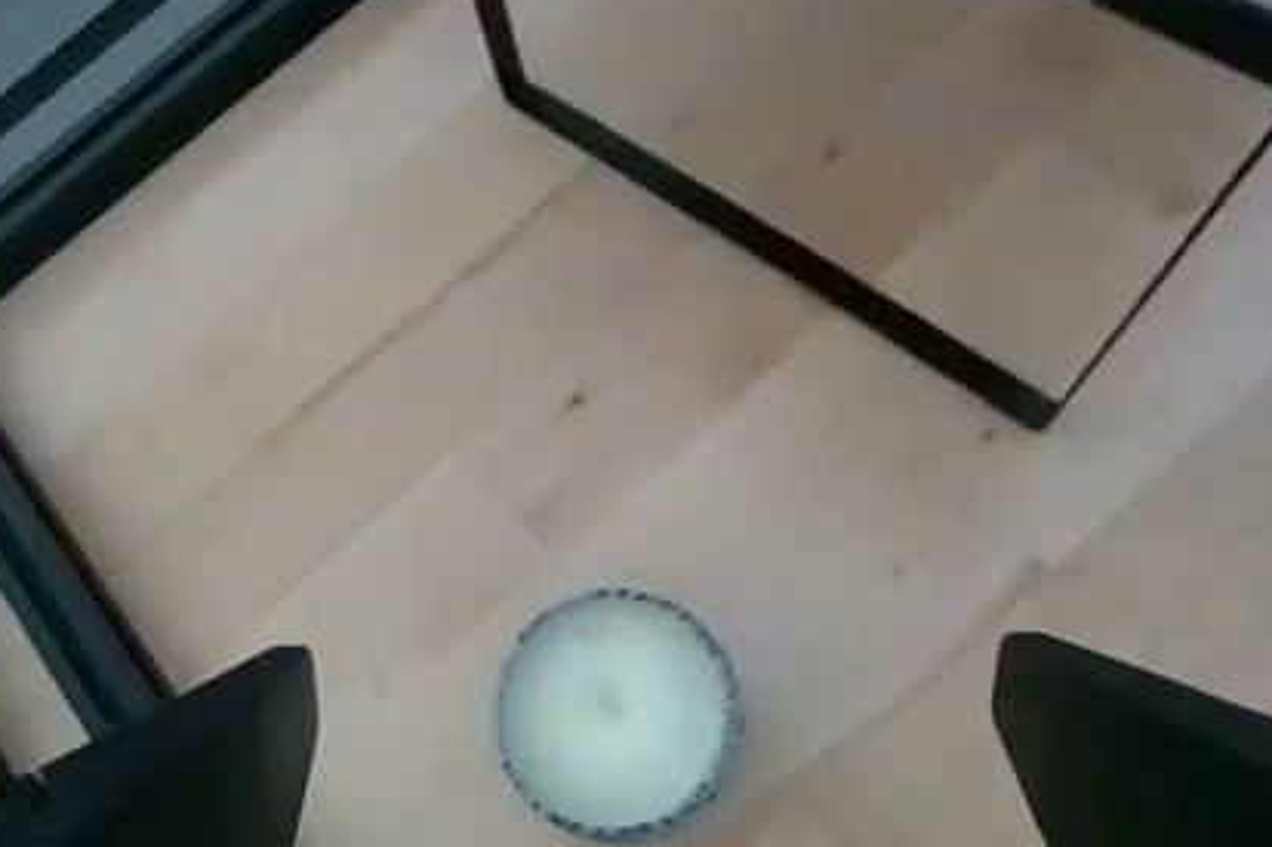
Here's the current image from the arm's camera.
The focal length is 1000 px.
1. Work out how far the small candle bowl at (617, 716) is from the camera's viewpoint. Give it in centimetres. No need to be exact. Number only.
25
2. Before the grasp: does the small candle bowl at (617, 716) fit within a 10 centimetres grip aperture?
yes
